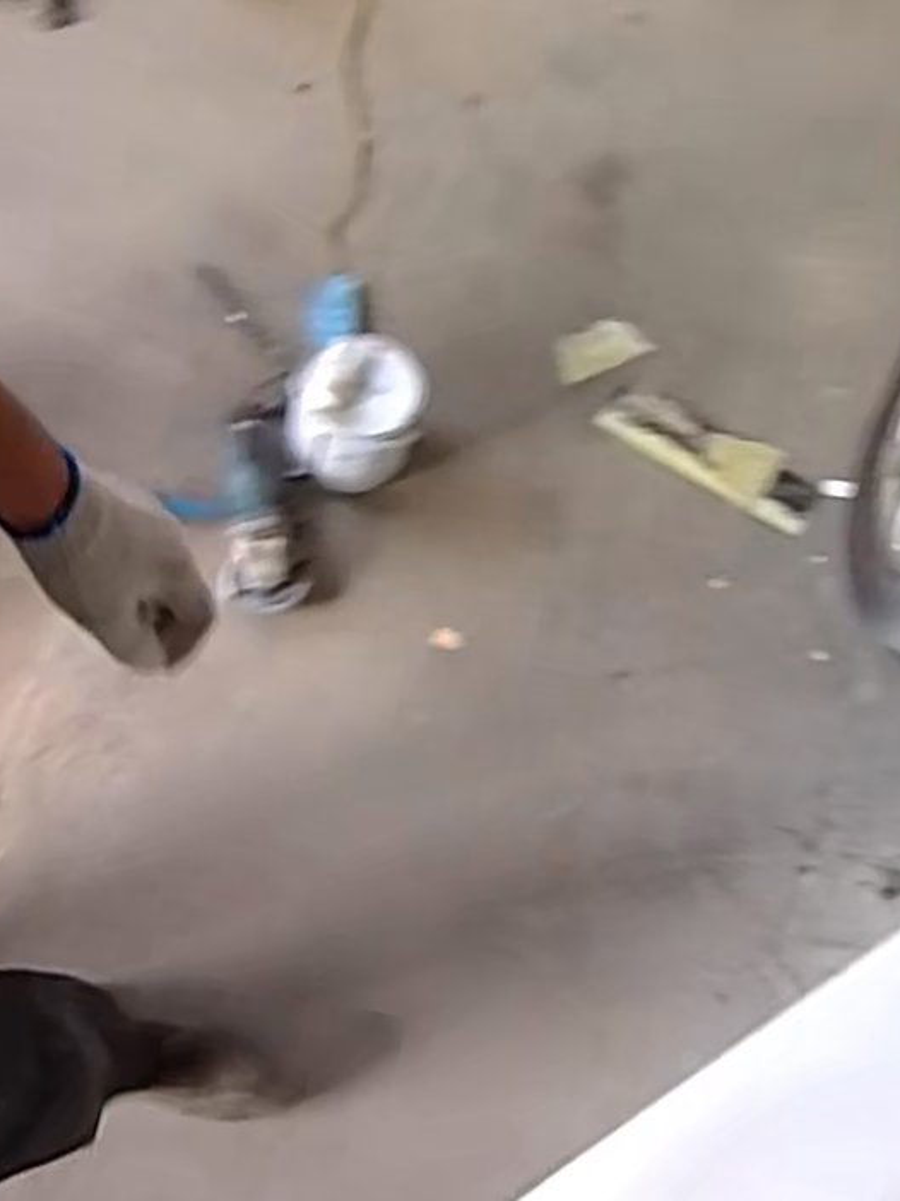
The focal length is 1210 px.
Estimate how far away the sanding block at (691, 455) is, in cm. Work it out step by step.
Endpoints: (611, 397), (810, 510)
Real size ~ 30.6 cm
Size in pixels = sqrt((810 - 611)**2 + (510 - 397)**2) = 229 px
Depth = focal length * real size / size in pixels = 1210 * 30.6 / 229 = 161.7 cm
